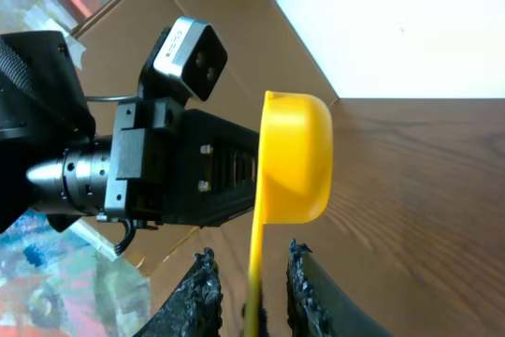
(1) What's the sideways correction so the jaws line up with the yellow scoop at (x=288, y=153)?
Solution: The lateral move that lines the hand up with the yellow scoop at (x=288, y=153) is 0.018 m right.
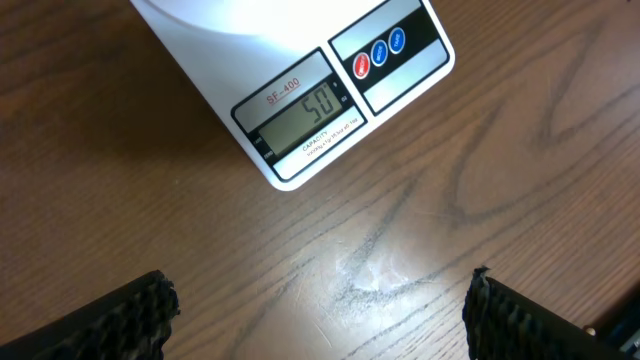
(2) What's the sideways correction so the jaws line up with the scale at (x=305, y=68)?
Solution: The lateral move that lines the hand up with the scale at (x=305, y=68) is 0.010 m left.
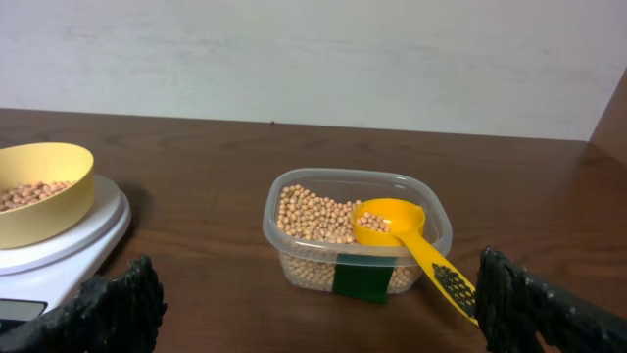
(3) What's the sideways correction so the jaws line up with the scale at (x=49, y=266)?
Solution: The lateral move that lines the hand up with the scale at (x=49, y=266) is 0.222 m left.
